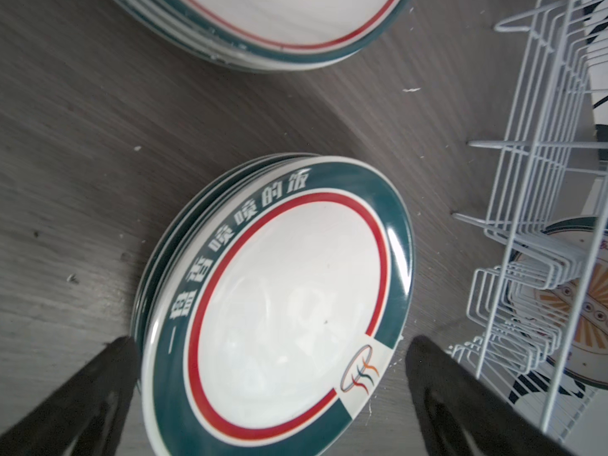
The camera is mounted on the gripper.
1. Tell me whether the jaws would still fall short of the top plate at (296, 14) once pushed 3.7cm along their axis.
Yes
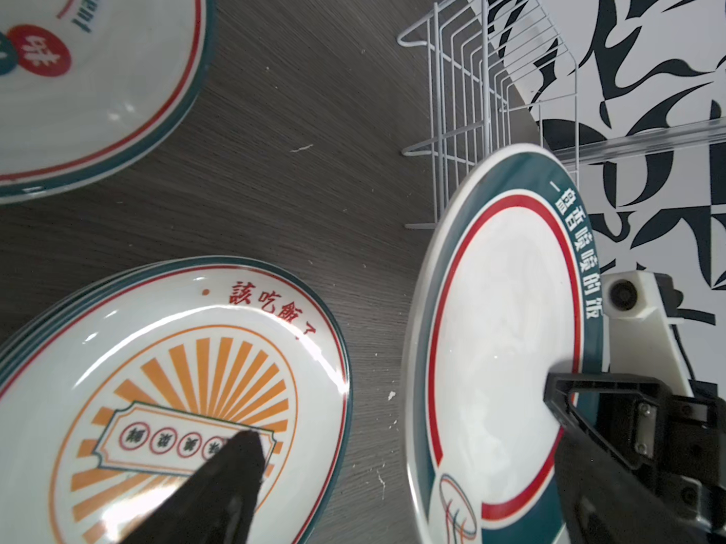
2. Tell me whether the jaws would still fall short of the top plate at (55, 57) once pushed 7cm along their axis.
Yes
